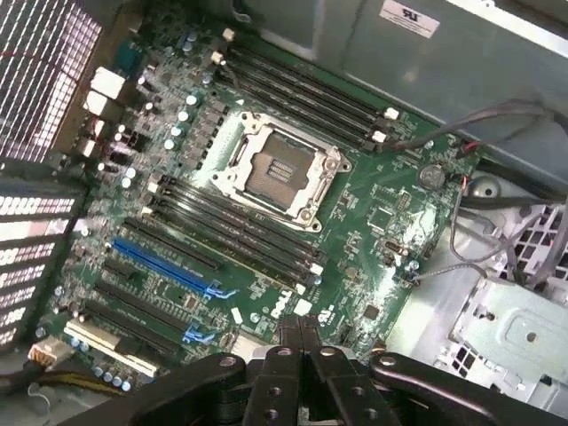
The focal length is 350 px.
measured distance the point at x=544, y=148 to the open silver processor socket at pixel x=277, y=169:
193 mm
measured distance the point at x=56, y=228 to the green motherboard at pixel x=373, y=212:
264 mm
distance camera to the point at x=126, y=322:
301 mm
